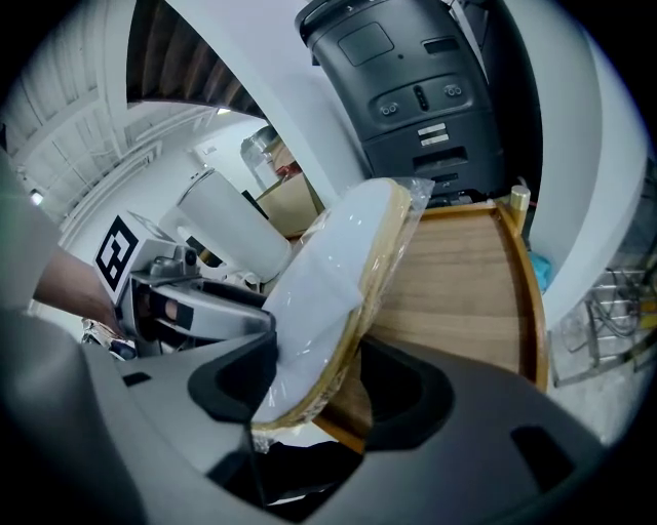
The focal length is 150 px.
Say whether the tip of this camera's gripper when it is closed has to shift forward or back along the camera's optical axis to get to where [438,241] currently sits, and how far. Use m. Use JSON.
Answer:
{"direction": "forward", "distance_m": 0.065}

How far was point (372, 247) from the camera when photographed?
0.332 ft

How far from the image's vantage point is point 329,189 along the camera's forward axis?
24.91 inches

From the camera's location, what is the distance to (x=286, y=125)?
18.40 inches

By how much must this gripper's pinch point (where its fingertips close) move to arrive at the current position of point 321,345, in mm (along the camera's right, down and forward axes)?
(7, -5, -22)

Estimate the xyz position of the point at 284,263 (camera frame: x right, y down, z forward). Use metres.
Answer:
(-0.089, 0.002, 0.365)

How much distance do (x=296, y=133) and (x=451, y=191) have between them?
640 millimetres

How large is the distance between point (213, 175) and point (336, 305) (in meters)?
0.323

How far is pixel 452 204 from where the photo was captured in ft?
1.639

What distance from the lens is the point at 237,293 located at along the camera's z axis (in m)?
0.164

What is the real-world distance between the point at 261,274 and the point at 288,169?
1030 mm

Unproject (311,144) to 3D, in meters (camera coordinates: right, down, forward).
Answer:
(-0.041, -0.465, 0.524)

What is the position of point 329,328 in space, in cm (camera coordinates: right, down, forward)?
(0.4, 3.9, 8.7)

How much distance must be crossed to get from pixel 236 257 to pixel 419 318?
1.077 ft

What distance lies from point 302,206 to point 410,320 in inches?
27.59

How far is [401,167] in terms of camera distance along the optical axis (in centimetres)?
51.6

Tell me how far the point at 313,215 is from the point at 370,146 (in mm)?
391

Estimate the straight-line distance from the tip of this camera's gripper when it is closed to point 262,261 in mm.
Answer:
263

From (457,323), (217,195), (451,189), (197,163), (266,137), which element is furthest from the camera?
(197,163)

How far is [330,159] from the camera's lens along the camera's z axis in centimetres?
61.2

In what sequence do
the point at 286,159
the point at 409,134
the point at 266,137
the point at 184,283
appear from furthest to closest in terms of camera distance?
the point at 266,137, the point at 286,159, the point at 409,134, the point at 184,283

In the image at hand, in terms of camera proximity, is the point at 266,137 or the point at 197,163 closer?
the point at 266,137

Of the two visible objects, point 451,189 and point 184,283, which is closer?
point 184,283

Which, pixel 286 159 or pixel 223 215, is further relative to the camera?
pixel 286 159

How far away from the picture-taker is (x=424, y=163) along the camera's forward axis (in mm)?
469

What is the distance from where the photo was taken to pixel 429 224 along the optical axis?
0.196 m

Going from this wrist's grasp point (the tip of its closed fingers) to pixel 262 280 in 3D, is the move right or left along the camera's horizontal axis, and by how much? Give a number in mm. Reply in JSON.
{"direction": "left", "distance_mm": 133}
